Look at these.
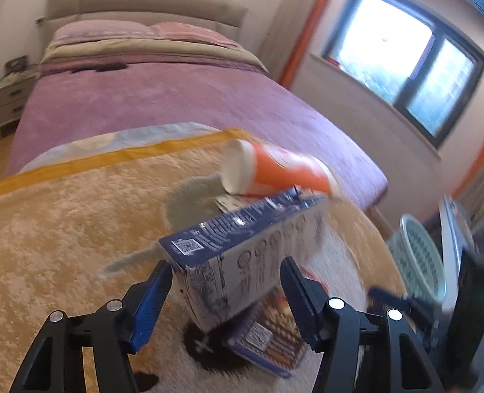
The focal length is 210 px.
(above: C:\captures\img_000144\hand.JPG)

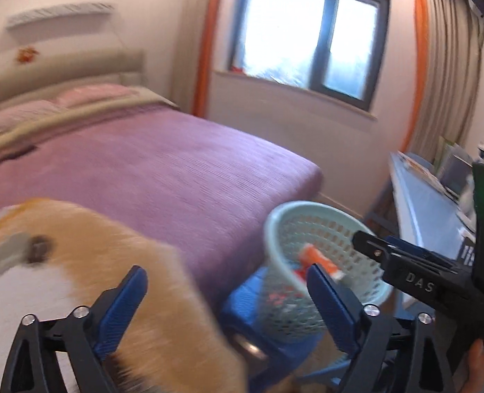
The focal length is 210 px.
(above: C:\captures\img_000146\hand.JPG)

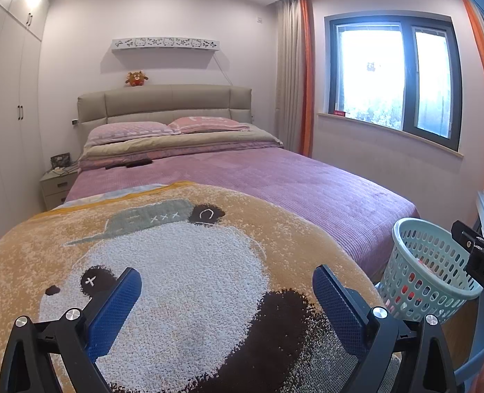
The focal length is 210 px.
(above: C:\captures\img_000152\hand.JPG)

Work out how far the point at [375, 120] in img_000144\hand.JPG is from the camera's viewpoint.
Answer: Estimated at 62.8 inches.
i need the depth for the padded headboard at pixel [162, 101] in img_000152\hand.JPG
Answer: The padded headboard at pixel [162, 101] in img_000152\hand.JPG sits about 72.7 inches away.
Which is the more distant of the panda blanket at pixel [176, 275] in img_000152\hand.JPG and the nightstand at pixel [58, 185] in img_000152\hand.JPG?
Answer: the nightstand
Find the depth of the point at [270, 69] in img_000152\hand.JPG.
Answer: Maybe 97.7 inches.
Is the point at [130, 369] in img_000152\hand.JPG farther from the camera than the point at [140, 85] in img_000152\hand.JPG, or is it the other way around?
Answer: I think the point at [140, 85] in img_000152\hand.JPG.
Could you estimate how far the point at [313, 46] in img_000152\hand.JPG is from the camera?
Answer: Close to 76.4 inches.
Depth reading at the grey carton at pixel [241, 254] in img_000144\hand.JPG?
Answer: The depth is 4.4 inches.
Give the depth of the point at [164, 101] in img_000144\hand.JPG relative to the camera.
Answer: The depth is 28.1 inches.
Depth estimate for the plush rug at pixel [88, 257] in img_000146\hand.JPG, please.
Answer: Roughly 7.7 inches from the viewpoint.
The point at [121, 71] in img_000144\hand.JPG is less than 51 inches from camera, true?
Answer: Yes
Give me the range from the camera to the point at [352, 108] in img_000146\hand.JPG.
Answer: Around 56.8 inches.
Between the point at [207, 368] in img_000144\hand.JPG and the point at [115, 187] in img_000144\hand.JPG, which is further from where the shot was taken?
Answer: It would be the point at [115, 187] in img_000144\hand.JPG.
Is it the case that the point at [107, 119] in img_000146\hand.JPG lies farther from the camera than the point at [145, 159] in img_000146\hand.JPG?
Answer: Yes
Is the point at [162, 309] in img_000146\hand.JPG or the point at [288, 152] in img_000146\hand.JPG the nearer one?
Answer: The point at [162, 309] in img_000146\hand.JPG sits closer.
